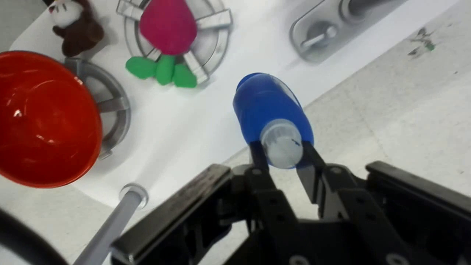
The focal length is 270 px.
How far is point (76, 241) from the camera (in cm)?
103.2
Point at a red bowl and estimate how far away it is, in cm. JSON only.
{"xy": [51, 133], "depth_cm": 36.8}
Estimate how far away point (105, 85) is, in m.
0.364
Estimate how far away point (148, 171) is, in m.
0.404
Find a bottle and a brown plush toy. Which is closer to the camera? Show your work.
Bottle: at (273, 122), depth ≈ 16.8 cm
Brown plush toy: at (77, 28), depth ≈ 32.3 cm
Comparison: 16.8 < 32.3
Closer: bottle
